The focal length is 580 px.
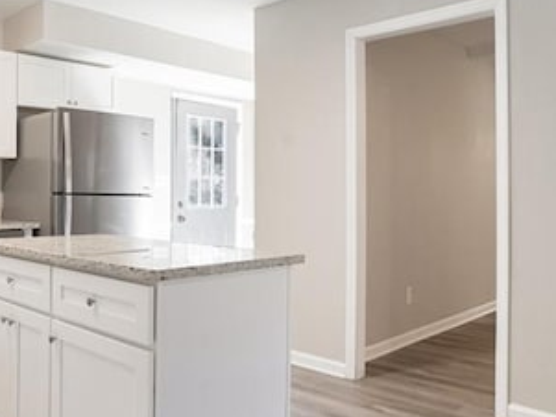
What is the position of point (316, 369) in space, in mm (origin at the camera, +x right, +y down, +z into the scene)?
(217, 997, 3690)

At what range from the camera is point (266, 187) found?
391 cm

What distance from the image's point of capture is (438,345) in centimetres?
446

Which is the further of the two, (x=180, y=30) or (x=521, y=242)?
(x=180, y=30)

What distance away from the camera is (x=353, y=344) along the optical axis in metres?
3.56

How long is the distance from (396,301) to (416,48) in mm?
1880

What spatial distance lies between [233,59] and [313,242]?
2186 millimetres

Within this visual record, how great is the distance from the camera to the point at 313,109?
3.71 metres

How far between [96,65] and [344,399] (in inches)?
119

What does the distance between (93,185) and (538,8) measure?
108 inches

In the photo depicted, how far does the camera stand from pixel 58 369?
1816mm

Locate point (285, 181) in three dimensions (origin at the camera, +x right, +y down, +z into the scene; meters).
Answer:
(0.03, -0.17, 3.83)

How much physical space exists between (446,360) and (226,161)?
9.75 ft

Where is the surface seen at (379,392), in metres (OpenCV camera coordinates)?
(0.53, 1.01, 3.36)

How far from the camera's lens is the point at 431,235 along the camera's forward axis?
4.79m

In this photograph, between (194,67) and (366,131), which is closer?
(366,131)

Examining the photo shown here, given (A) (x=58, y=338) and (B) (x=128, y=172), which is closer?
(A) (x=58, y=338)

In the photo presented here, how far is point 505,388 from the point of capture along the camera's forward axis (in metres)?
3.05

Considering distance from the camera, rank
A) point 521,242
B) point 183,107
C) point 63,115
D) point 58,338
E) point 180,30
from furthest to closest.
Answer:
point 183,107
point 180,30
point 63,115
point 521,242
point 58,338

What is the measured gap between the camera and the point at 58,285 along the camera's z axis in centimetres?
182

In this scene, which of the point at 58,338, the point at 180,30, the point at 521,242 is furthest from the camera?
the point at 180,30

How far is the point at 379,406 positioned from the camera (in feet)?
10.2

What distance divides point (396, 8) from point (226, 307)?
231cm
